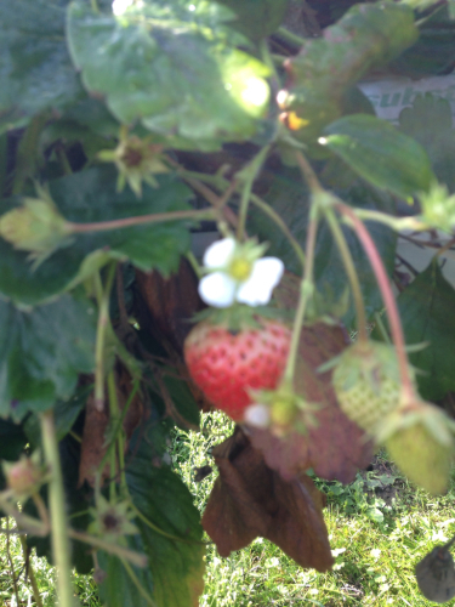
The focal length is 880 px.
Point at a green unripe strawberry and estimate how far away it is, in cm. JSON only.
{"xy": [368, 383], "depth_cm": 20.7}
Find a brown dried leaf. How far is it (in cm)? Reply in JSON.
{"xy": [331, 423], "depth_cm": 25.4}
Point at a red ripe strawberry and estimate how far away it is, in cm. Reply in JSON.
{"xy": [237, 362], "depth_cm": 24.3}
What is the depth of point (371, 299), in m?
0.281
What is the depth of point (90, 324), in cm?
23.7
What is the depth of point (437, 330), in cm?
30.8
